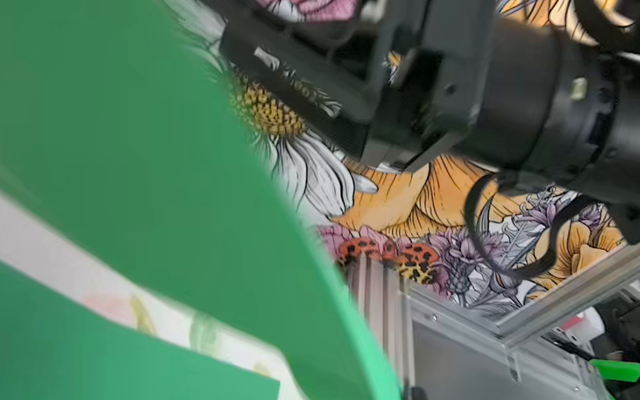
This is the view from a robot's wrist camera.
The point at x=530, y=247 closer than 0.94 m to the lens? Yes.
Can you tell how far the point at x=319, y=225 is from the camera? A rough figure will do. Depth: 0.59 m.
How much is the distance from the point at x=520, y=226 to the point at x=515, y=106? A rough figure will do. They're about 0.46 m apart.
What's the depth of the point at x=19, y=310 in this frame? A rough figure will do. I'd say 0.38 m.
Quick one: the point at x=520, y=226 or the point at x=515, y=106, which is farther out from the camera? I think the point at x=520, y=226.
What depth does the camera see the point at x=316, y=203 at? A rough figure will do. It's 0.57 m away.
